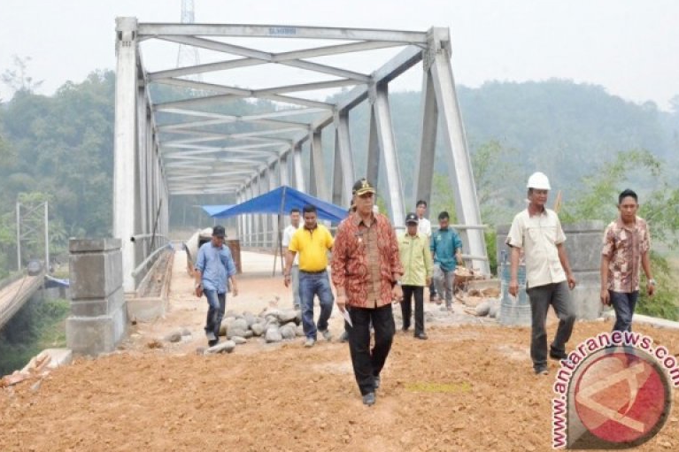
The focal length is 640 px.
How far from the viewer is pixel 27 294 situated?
103ft

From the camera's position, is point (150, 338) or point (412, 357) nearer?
point (412, 357)

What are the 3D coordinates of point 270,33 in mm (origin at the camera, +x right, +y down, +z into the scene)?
(-1311, -3665, 12243)

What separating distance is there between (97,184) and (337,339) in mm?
58977

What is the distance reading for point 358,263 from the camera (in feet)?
14.7

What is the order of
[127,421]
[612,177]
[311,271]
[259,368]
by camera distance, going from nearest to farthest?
1. [127,421]
2. [259,368]
3. [311,271]
4. [612,177]

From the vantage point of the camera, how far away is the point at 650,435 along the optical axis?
3653 millimetres

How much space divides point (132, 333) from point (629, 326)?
575cm

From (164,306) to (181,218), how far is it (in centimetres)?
7014

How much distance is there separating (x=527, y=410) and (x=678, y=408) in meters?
0.92

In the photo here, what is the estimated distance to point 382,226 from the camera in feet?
15.1

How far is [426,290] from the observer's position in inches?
440

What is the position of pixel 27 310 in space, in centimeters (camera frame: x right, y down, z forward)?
(-1632, 440, 3362)

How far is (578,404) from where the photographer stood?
12.8ft

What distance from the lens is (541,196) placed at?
16.1 feet

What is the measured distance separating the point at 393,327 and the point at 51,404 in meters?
2.78

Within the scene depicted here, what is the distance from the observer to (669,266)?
21.7 meters

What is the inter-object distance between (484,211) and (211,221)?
48.5 m

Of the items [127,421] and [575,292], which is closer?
[127,421]

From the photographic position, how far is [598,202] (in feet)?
85.0

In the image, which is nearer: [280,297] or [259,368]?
[259,368]

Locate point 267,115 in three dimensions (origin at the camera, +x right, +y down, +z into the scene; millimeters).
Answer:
(-2221, -3428, 19962)

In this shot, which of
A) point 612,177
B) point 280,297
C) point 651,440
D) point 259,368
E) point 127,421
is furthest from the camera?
point 612,177
